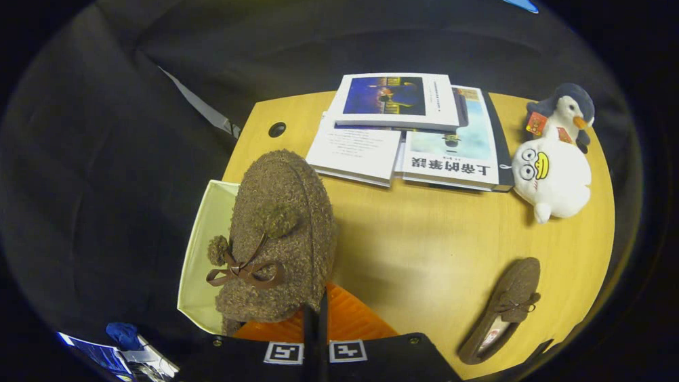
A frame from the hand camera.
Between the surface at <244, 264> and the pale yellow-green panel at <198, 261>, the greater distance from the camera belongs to the pale yellow-green panel at <198, 261>.
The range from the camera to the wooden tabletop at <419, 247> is 37.0 centimeters.
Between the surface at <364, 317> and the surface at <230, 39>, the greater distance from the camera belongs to the surface at <230, 39>.
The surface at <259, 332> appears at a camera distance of 7.7 centimeters.
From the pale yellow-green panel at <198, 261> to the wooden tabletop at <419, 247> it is 38.9 centimeters.
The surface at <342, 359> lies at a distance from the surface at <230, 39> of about 76.9 centimeters.
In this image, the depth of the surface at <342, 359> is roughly 5.6 centimeters.
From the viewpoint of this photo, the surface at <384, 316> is 32.9 centimeters away.
